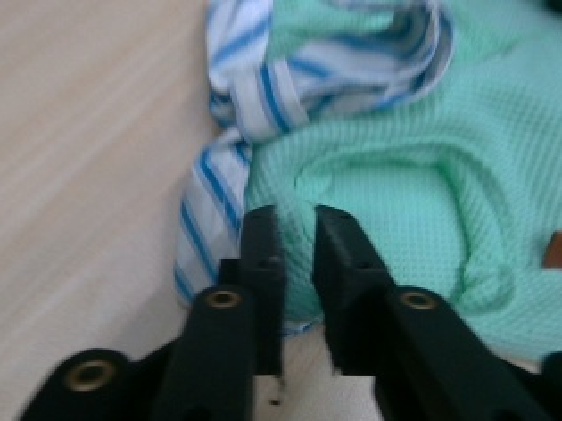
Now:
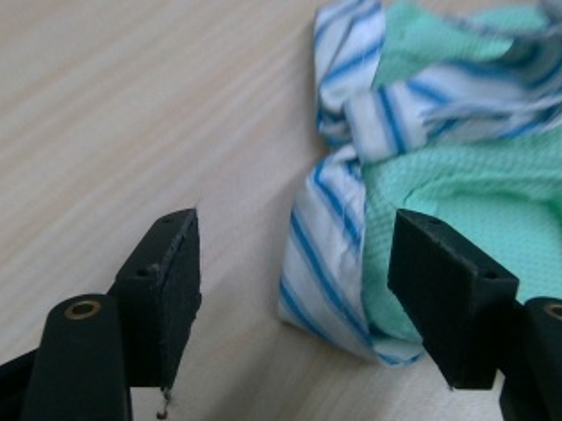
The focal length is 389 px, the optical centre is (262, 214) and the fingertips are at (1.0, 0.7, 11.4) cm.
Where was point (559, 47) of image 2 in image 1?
[421, 17]
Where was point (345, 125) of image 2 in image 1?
[231, 107]
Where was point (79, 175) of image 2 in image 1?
out of view
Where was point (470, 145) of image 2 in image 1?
[351, 117]
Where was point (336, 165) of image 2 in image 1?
[224, 147]
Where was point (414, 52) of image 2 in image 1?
[303, 27]
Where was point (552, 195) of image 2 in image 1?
[437, 158]
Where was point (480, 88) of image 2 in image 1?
[359, 61]
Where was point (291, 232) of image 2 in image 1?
[181, 221]
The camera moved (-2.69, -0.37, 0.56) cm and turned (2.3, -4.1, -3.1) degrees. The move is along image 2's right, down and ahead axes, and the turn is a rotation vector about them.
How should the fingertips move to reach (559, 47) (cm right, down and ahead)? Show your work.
Match in image 1: (421, 17)
Lens distortion: small
Without the rotation = (421, 17) rotated by (-2.3, 4.1, 3.1) degrees = (461, 40)
Parallax in x = 461 − 559 = -98 px
Pixels from centre = 461 − 262 = 199 px
Depth = (focal length × move right − pixels from centre × move ahead) ÷ parallax = (389 × (-2.69) − 199 × 0.56) ÷ (-98) = (-1046.41 − 111.44) ÷ (-98) = -1157.85 ÷ (-98) = 11.8 cm
Right of the camera = (x − centre x) × depth ÷ focal length = (559 − 262) × 11.8 ÷ 389 = 9.0 cm
Down from the camera = (y − centre y) × depth ÷ focal length = (47 − 214) × 11.8 ÷ 389 = -5.1 cm
Offset = (right, down, depth) − fingertips = (9.0, -5.1, 11.8) − (1.0, 0.7, 11.4) = (8.0, -5.8, 0.4) cm
Is that point where the fingertips would close? no
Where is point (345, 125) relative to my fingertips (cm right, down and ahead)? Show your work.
Match in image 1: (231, 107)
Lens distortion: small
Without the rotation = (231, 107) rotated by (-2.3, 4.1, 3.1) degrees = (264, 123)
Parallax in x = 264 − 345 = -81 px
Pixels from centre = 264 − 262 = 2 px
Depth = (focal length × move right − pixels from centre × move ahead) ÷ parallax = (389 × (-2.69) − 2 × 0.56) ÷ (-81) = (-1046.41 − 1.12) ÷ (-81) = -1047.53 ÷ (-81) = 12.9 cm
Right of the camera = (x − centre x) × depth ÷ focal length = (345 − 262) × 12.9 ÷ 389 = 2.8 cm
Down from the camera = (y − centre y) × depth ÷ focal length = (125 − 214) × 12.9 ÷ 389 = -3.0 cm
Offset = (right, down, depth) − fingertips = (2.8, -3.0, 12.9) − (1.0, 0.7, 11.4) = (1.8, -3.7, 1.5) cm
Is that point where the fingertips would close? no
